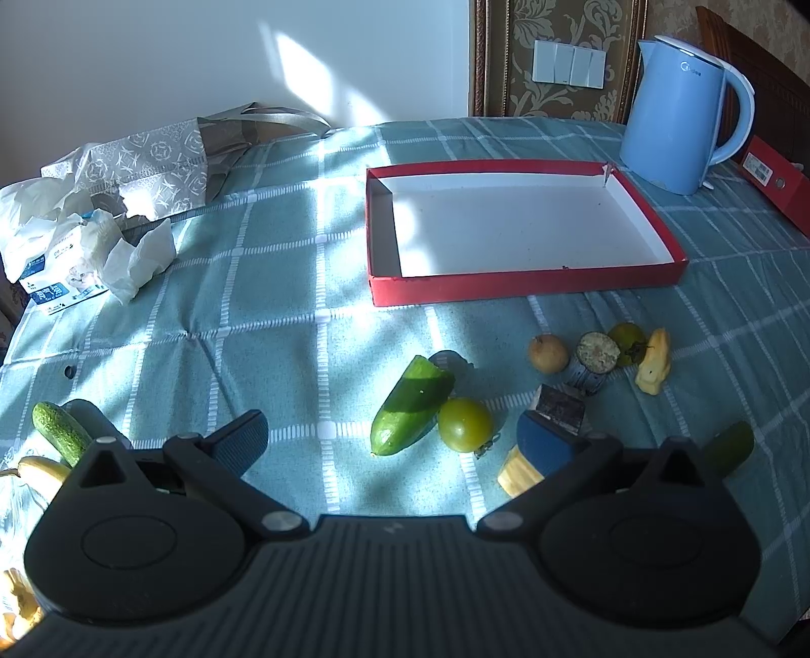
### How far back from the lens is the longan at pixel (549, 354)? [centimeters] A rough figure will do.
25 centimeters

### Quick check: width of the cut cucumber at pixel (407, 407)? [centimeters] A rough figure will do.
3 centimeters

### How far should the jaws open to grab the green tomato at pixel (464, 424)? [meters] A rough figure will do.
0.04 meters

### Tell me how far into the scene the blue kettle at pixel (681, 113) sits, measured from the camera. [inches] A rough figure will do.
14 inches

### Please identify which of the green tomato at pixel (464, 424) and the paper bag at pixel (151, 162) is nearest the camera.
the green tomato

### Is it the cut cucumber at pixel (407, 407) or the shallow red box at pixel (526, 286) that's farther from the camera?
the shallow red box

